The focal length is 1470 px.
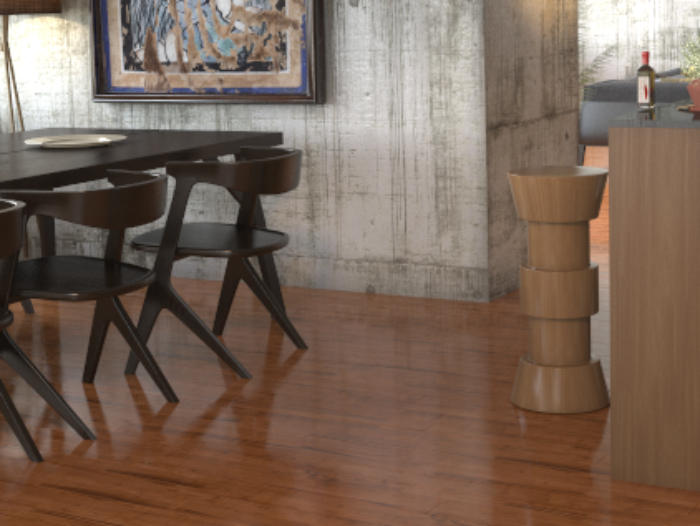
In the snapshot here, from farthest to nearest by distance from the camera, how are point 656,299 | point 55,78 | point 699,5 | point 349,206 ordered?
point 699,5
point 55,78
point 349,206
point 656,299

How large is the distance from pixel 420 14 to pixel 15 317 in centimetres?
282

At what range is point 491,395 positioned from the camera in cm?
635

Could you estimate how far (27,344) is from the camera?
748 centimetres

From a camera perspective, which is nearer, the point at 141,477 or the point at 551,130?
the point at 141,477

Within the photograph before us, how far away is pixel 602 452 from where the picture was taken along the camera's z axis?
5552 millimetres

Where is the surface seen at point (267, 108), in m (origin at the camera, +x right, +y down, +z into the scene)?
(-0.49, -0.92, 8.72)

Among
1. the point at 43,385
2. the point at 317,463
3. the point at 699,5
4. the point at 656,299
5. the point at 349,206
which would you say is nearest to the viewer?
the point at 656,299

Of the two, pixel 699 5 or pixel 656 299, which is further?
pixel 699 5

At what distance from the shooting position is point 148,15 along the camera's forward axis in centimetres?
894

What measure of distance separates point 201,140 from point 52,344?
129 centimetres

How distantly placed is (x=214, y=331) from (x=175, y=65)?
6.83ft

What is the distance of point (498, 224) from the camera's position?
27.3ft

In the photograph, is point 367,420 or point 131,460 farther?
point 367,420

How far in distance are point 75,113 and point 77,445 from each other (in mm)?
4091

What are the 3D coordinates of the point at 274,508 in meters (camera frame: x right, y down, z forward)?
(-0.26, 0.82, 5.00)

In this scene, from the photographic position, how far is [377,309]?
814cm

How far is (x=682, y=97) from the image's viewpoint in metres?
13.8

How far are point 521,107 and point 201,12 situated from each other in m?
1.99

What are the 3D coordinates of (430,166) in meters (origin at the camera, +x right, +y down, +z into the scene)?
(0.45, -0.54, 8.28)

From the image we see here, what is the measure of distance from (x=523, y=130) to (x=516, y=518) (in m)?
4.05

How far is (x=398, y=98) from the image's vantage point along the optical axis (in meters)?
8.30

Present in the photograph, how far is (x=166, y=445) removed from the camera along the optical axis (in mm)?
5725
